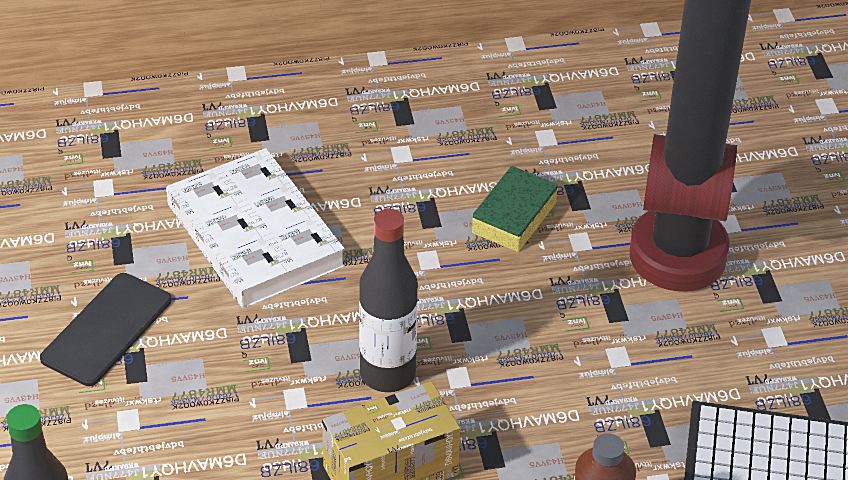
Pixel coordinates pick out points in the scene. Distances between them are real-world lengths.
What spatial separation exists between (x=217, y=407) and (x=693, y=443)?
0.499 m

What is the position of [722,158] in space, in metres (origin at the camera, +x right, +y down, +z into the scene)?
(0.317, -0.087, 2.178)

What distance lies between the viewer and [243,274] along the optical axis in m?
2.250

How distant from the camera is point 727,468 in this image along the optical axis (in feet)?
6.857

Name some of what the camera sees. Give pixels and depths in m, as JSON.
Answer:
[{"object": "box", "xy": [393, 439], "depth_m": 2.031}, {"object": "sponge", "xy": [514, 208], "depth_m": 2.327}]

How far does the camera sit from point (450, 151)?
2.436 m

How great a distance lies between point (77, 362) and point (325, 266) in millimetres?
297

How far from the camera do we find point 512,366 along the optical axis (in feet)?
7.227

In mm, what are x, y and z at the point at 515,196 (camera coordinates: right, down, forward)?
(105, -50, 2341)

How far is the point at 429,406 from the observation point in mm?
2061

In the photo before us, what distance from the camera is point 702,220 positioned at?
7.340 ft

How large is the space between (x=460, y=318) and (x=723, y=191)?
31.8cm

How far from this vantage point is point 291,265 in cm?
226.1

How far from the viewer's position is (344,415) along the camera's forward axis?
2051 millimetres

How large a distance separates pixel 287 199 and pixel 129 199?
18.9 cm

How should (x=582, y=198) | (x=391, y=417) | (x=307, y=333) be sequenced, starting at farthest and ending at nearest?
(x=582, y=198) > (x=307, y=333) > (x=391, y=417)

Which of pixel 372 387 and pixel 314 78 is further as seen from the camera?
pixel 314 78

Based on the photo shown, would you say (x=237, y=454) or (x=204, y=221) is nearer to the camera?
(x=237, y=454)
